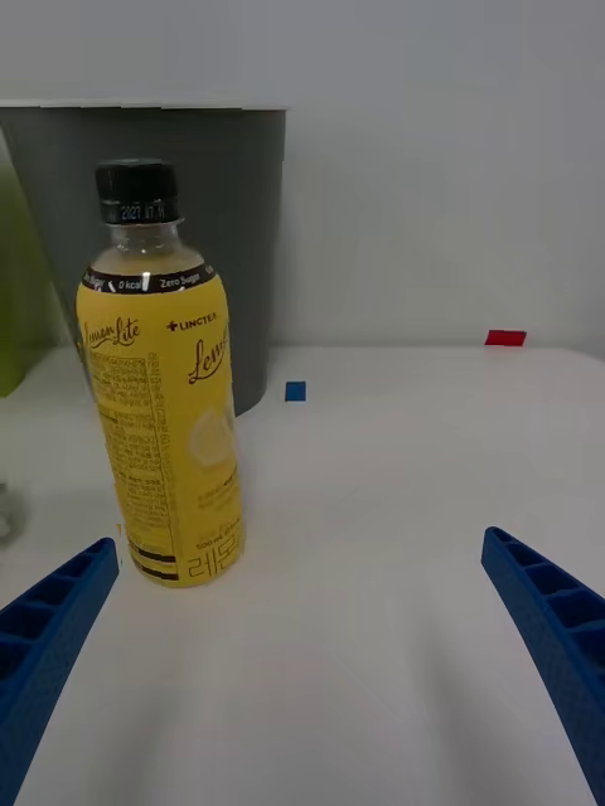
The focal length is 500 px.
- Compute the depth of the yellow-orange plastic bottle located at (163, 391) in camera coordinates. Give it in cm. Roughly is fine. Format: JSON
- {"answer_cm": 20}
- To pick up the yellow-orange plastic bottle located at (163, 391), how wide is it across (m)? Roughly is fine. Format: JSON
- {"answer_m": 0.06}
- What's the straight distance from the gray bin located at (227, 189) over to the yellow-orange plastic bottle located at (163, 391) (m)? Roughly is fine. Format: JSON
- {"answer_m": 0.17}
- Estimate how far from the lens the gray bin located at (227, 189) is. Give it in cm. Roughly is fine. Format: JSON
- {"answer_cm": 31}
